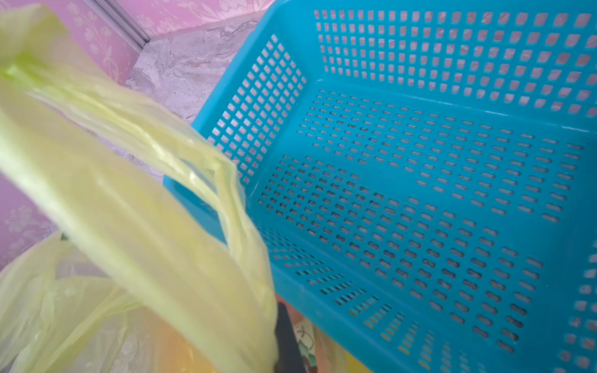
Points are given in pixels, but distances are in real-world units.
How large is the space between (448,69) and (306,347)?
10.74 inches

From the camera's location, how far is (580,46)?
20.9 cm

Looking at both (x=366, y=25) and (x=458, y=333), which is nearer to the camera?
(x=458, y=333)

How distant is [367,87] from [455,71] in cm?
9.5

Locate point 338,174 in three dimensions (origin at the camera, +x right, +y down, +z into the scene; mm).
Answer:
(44, -14, 312)

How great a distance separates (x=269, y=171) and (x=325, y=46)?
16.0 centimetres

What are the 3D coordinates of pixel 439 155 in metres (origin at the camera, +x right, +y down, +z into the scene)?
(0.137, -0.030, 0.283)

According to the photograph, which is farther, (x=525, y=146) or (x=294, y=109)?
(x=294, y=109)

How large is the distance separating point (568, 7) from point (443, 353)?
9.08 inches

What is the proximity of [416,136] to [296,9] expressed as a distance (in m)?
0.189

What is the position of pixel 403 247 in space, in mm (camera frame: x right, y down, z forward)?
(94, 51, 265)

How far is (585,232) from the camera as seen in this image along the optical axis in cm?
22.4

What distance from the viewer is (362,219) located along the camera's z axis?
0.288 meters

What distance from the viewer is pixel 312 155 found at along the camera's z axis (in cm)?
33.4

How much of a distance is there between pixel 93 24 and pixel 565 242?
2.832ft

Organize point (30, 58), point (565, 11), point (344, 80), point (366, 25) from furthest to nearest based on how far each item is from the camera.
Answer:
point (344, 80) → point (366, 25) → point (565, 11) → point (30, 58)

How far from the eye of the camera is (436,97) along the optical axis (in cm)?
30.0

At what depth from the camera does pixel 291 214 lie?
1.034 ft

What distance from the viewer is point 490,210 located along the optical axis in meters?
0.253

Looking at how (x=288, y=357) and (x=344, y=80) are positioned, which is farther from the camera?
(x=344, y=80)

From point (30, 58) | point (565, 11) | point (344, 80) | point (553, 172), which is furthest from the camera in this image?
point (344, 80)

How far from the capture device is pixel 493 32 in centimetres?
22.9

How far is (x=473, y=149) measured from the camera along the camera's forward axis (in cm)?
27.5
